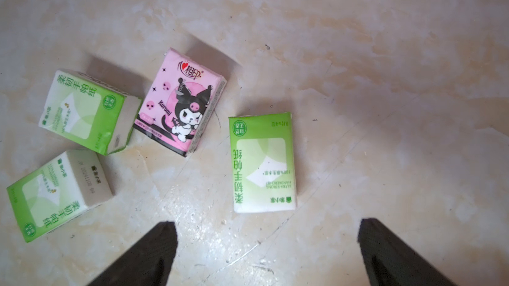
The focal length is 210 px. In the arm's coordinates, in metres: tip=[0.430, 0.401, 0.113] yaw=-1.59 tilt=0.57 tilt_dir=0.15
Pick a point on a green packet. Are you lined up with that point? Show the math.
Green packet: pixel (264, 179)
Going straight down, the gripper lands at: (274, 198)
Gap right in the image ≈ -0.008 m
Gap up in the image ≈ 0.014 m
Image right, in the arm's axes = (cos(yaw), sin(yaw)) = (cos(-1.59), sin(-1.59)) = (-0.019, -1.000)
Image up, in the arm's axes = (-sin(yaw), cos(yaw)) = (1.000, -0.019)
Move = gap right · image right + gap up · image up = -0.008 · (-0.019, -1.000) + 0.014 · (1.000, -0.019) = (0.014, 0.008) m
Goal = tip + move = (0.430, 0.401) + (0.014, 0.008) = (0.444, 0.409) m
Distance to move = √(0.014² + 0.008²) = 0.016 m
Lined up (within 0.02 m)? 0.016 < 0.02, so yes
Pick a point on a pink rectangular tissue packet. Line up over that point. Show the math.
Pink rectangular tissue packet: pixel (180, 102)
Going straight down, the gripper lands at: (274, 198)
Gap right in the image ≈ -0.078 m
Gap up in the image ≈ 0.072 m
Image right, in the arm's axes = (cos(yaw), sin(yaw)) = (cos(-1.59), sin(-1.59)) = (-0.019, -1.000)
Image up, in the arm's axes = (-sin(yaw), cos(yaw)) = (1.000, -0.019)
Move = gap right · image right + gap up · image up = -0.078 · (-0.019, -1.000) + 0.072 · (1.000, -0.019) = (0.073, 0.077) m
Goal = tip + move = (0.430, 0.401) + (0.073, 0.077) = (0.503, 0.478) m
Distance to move = √(0.073² + 0.077²) = 0.106 m
Lined up before the move (within 0.02 m)? 0.106 ≥ 0.02, so no
